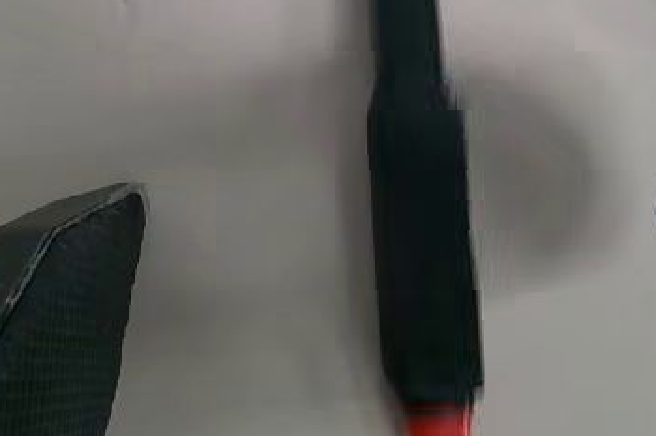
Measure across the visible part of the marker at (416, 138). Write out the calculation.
Actual size ≈ 1.4 cm
Edges: (368, 142), (464, 136)
Size in pixels = √((464 - 368)² + (142 - 136)²) = 96 px
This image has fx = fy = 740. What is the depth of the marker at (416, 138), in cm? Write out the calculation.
Depth = focal length · actual size / size in pixels = 740 · 1.4 / 96 = 10.8 cm
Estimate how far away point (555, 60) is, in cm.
11.1
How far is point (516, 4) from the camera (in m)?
0.110
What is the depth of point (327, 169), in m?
0.106
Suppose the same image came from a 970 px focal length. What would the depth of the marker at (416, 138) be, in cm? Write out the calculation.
Depth = focal length · actual size / size in pixels = 970 · 1.4 / 96 = 14.1 cm
